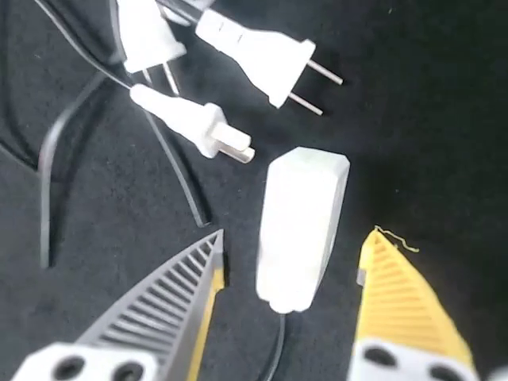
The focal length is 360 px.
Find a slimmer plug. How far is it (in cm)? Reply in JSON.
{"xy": [191, 122], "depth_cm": 13.2}
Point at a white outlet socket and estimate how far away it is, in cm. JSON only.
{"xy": [302, 226], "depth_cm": 11.0}
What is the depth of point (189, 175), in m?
0.152
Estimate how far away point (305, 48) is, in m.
0.119
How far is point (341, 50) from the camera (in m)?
0.131
